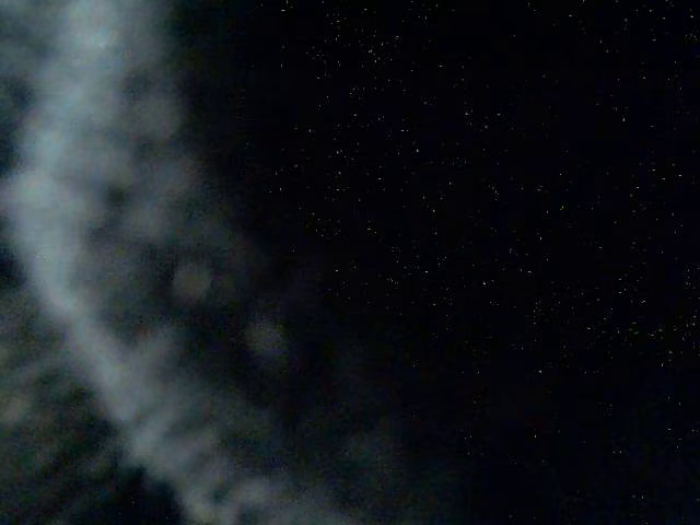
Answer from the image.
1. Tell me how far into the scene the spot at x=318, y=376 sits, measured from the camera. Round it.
about 4 centimetres
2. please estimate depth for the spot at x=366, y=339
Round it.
about 4 centimetres
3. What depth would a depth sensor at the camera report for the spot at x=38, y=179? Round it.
about 4 centimetres
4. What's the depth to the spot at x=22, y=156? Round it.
about 4 centimetres
